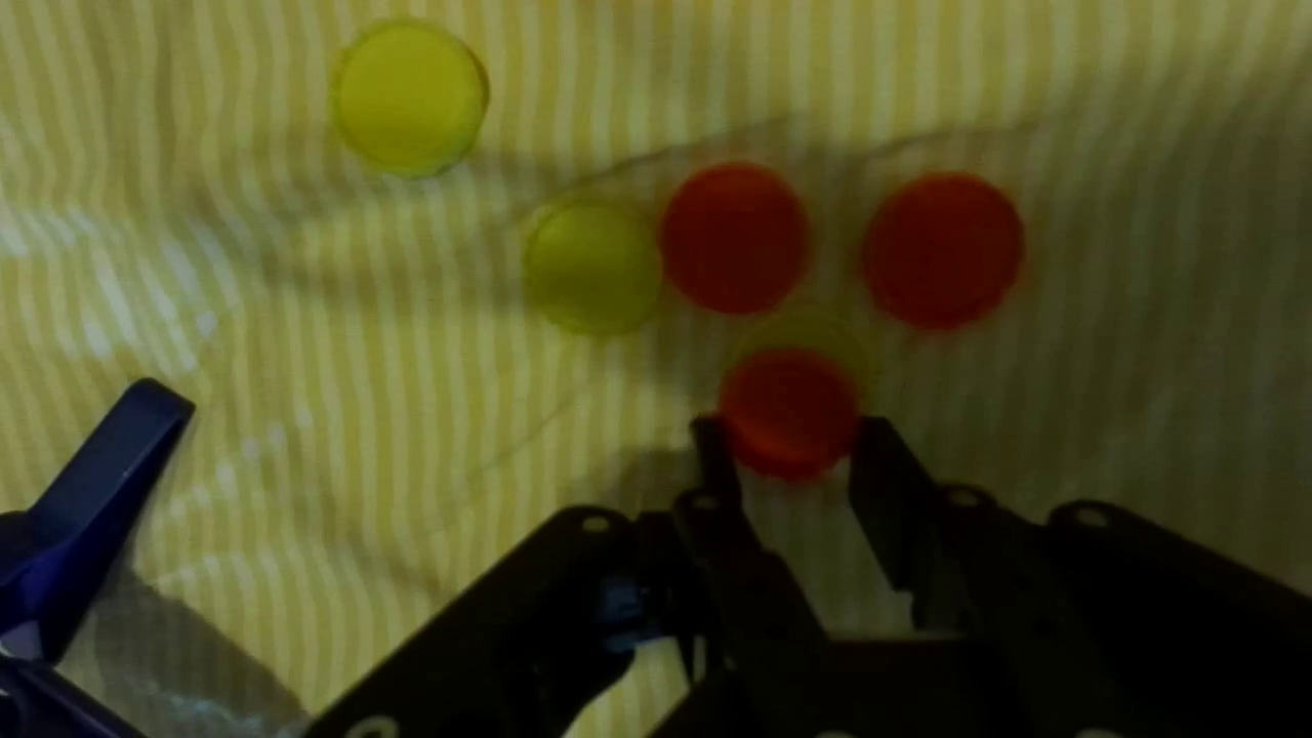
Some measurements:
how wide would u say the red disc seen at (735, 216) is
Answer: 31 millimeters, roughly.
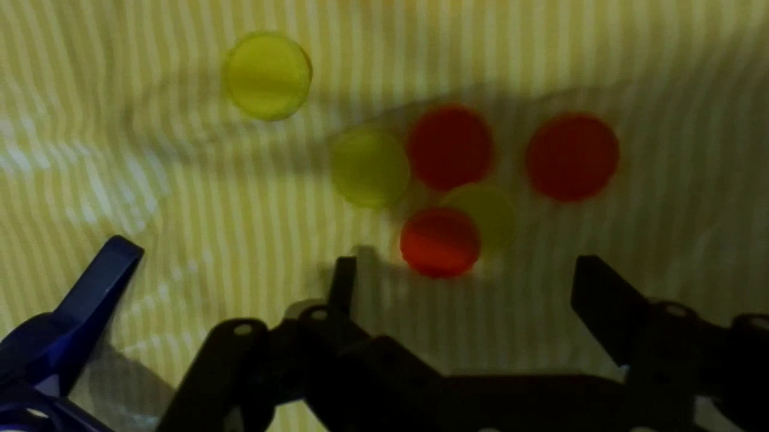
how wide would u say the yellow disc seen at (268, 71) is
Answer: 33 millimeters, roughly.
